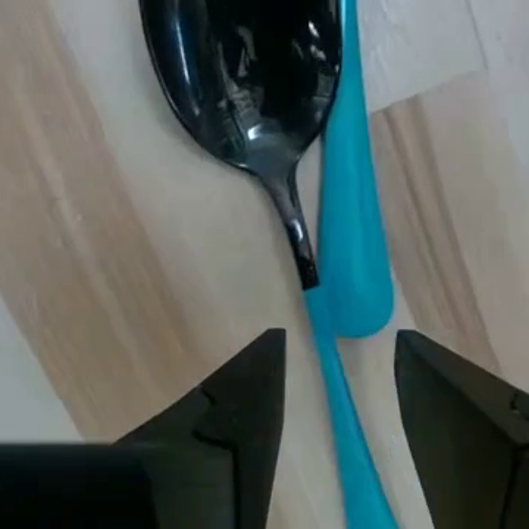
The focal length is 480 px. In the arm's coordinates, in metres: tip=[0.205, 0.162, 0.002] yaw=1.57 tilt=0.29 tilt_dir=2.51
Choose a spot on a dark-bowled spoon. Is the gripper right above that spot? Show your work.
Dark-bowled spoon: pixel (246, 74)
Going straight down, the gripper lands at: (327, 331)
Offset right in the picture: about -0.021 m
Offset up in the picture: about 0.061 m
Picture right, in the arm's axes = (cos(yaw), sin(yaw)) = (cos(1.57), sin(1.57)) = (0.001, 1.000)
Picture up, in the arm's axes = (-sin(yaw), cos(yaw)) = (-1.000, 0.001)
Move = offset right * picture right + offset up * picture up = -0.021 * (0.001, 1.000) + 0.061 * (-1.000, 0.001) = (-0.061, -0.021) m
Goal = tip + move = (0.205, 0.162) + (-0.061, -0.021) = (0.144, 0.141) m
Length of the move = sqrt((-0.061)^2 + (-0.021)^2) = 0.065 m
Lined up (within 0.02 m)? 0.065 >= 0.02, so no
